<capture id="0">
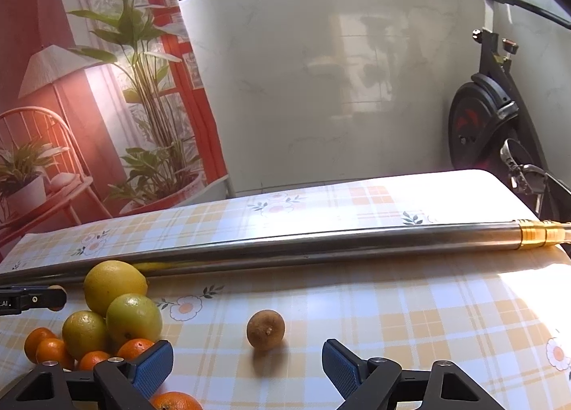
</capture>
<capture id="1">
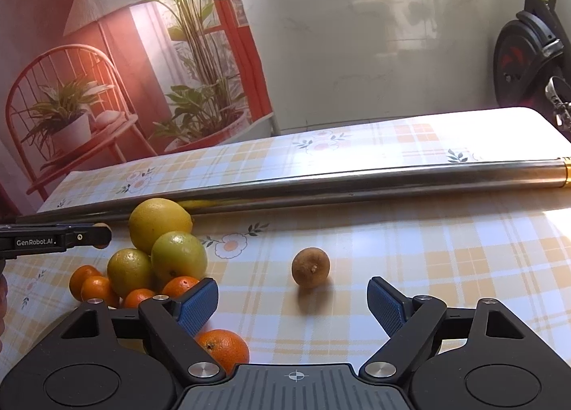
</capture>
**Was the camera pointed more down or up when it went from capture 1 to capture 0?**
up

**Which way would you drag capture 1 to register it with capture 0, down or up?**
down

